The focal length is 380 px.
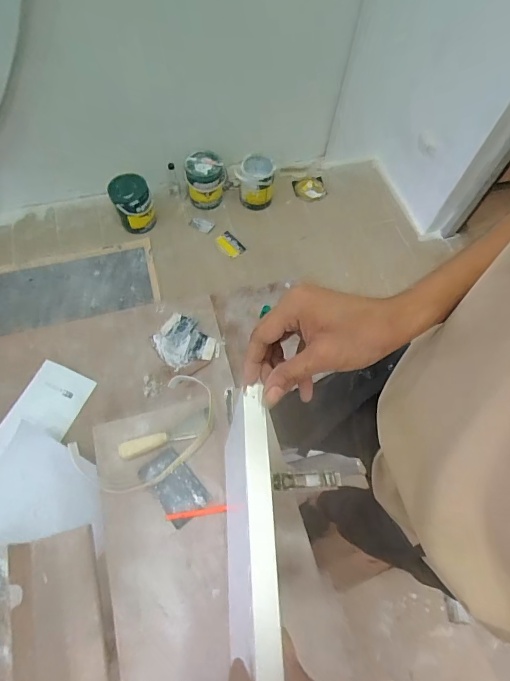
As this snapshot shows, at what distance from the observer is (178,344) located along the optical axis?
1.533 m

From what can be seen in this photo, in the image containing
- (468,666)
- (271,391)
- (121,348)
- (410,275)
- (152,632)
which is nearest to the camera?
(271,391)

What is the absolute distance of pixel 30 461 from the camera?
4.267ft

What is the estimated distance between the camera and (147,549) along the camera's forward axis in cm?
59.5

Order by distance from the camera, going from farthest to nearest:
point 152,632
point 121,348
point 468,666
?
1. point 121,348
2. point 468,666
3. point 152,632

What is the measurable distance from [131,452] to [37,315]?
4.045 feet

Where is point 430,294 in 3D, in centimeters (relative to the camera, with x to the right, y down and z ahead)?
(14.5, -3.8, 31.7)

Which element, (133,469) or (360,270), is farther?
(360,270)

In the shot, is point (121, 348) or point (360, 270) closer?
point (121, 348)

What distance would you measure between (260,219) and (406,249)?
79.1 centimetres

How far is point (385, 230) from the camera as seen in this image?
80.26 inches

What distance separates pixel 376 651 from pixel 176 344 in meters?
1.135

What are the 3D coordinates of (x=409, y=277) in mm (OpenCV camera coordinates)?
(820, -332, 2032)

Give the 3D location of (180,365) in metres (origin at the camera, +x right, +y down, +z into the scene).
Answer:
(-0.295, 0.097, 1.514)

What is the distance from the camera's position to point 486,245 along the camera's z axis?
0.333 m

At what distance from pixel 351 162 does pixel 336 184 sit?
227 mm

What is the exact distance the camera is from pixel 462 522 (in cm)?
32.8

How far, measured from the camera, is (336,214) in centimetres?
206.2

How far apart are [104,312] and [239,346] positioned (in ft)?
1.949

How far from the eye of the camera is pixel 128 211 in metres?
1.713

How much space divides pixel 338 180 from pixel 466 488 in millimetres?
2070

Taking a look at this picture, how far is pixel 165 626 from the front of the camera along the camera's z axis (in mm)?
554

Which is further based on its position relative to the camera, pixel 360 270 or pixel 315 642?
pixel 360 270
